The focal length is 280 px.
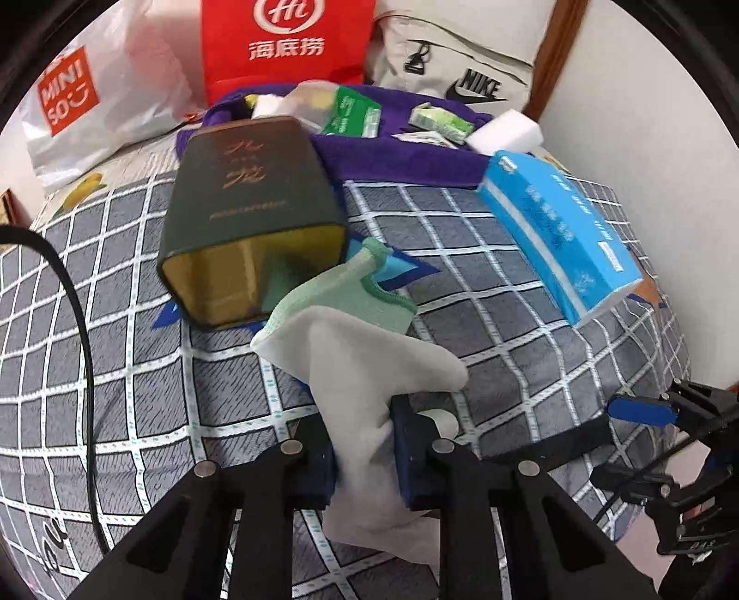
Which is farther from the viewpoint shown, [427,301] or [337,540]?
[427,301]

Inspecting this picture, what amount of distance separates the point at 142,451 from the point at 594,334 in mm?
309

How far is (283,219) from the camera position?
9.7 centimetres

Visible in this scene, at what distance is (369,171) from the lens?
0.676 feet

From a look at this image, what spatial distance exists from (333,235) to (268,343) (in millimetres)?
48

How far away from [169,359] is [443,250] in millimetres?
183

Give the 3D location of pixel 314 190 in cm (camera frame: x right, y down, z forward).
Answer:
(-2.1, -5.4, 10.8)

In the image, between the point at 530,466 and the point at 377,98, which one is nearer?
the point at 530,466

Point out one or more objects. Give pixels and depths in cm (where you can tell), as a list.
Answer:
- mint-green knitted cuff (355, 294): 11.4 cm
- red paper bag (286, 42)
- dark green rectangular tin box (252, 217): 9.5 cm
- white plastic shopping bag (93, 97)
- purple cloth (402, 157): 20.0 cm
- grey checked bed cover (115, 369)

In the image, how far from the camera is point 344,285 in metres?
0.11

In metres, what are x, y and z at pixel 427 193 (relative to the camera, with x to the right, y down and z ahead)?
(0.054, -0.110, 0.224)

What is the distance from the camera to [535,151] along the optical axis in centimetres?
40.1

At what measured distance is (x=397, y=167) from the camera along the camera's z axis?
0.21 metres

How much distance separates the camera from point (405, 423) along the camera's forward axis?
8.8 cm

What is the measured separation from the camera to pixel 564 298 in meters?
0.18

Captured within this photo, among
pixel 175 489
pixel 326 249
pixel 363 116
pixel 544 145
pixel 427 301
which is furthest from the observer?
pixel 544 145

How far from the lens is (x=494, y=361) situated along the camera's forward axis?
14.9 centimetres

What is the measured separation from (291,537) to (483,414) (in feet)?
0.37
